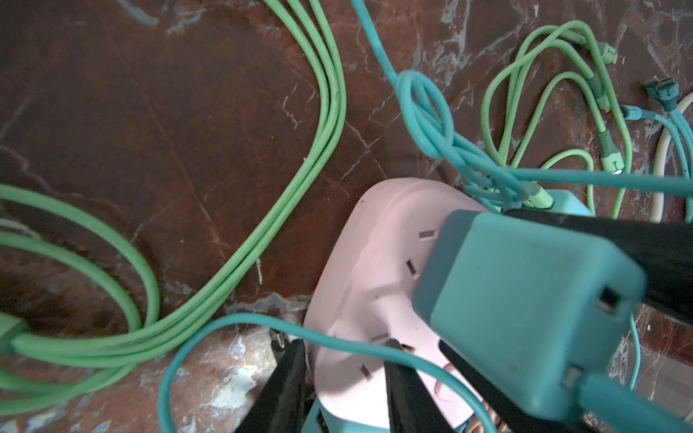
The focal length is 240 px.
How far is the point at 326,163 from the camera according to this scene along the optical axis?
0.111 metres

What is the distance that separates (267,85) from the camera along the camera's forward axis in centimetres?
9.9

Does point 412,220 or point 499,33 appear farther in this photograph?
point 499,33

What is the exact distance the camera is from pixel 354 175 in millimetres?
117

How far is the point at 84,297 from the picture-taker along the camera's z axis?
86 millimetres

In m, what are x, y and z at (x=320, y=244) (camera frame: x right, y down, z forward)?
(-0.012, 0.013, 0.115)

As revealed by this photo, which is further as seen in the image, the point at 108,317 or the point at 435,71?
the point at 435,71

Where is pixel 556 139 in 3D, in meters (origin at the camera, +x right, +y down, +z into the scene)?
(0.146, -0.049, 0.167)

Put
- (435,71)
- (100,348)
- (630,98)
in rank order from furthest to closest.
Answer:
(630,98)
(435,71)
(100,348)

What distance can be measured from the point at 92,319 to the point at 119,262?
0.83 inches

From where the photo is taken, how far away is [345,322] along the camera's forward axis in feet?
0.291

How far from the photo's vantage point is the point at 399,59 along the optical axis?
0.118 meters

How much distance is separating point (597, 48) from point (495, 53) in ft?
0.262

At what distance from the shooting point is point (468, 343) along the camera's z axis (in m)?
0.067

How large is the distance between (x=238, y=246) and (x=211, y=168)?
0.031m

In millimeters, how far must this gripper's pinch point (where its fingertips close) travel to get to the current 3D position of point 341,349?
13

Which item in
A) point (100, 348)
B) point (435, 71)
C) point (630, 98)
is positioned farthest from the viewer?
point (630, 98)

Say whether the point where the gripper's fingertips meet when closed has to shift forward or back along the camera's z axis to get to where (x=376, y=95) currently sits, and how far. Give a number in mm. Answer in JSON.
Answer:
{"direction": "forward", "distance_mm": 22}

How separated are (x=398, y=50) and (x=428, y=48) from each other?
0.72 inches

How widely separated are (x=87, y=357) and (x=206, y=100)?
0.092 meters

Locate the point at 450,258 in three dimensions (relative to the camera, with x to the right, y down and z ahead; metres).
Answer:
(0.036, 0.014, 0.082)

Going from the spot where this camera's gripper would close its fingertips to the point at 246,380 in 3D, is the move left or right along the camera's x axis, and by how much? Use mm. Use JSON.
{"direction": "left", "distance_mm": 44}

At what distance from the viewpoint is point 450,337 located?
0.237ft

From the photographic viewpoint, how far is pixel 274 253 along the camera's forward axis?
0.108 meters

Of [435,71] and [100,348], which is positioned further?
[435,71]

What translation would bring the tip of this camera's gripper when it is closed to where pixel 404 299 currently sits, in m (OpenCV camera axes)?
(0.024, -0.021, 0.000)
